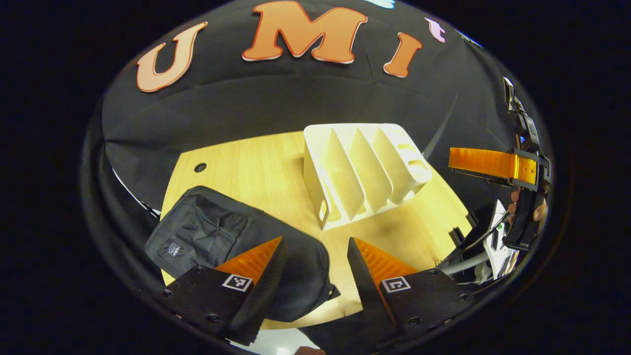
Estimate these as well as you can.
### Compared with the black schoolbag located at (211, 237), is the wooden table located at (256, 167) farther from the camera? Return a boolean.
True

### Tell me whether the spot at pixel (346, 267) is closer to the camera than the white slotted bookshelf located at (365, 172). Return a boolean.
True

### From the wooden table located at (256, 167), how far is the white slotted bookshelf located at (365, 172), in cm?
~36.0 cm

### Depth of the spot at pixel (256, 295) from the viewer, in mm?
~58 mm

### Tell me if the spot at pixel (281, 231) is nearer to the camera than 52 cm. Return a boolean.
True

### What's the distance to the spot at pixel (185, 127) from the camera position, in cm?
~42.2 cm

